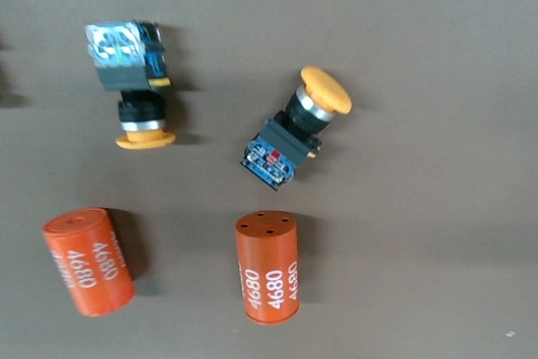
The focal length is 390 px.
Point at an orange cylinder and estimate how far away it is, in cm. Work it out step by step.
Position in the image: (80, 236)
Opposite edges: (70, 212), (111, 311)
Span in pixels = √((111 − 70)² + (311 − 212)²) = 107 px
True span ≈ 8.8 cm
Depth = focal length × true span / span in pixels = 390 × 8.8 / 107 = 32.1 cm
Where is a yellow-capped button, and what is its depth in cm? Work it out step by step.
Position in the image: (323, 87)
Opposite edges: (302, 69), (346, 112)
Span in pixels = √((346 − 302)² + (112 − 69)²) = 62 px
True span ≈ 3.7 cm
Depth = focal length × true span / span in pixels = 390 × 3.7 / 62 = 23.3 cm
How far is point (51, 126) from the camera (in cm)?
29.6
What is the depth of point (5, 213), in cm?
33.8
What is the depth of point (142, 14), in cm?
25.4
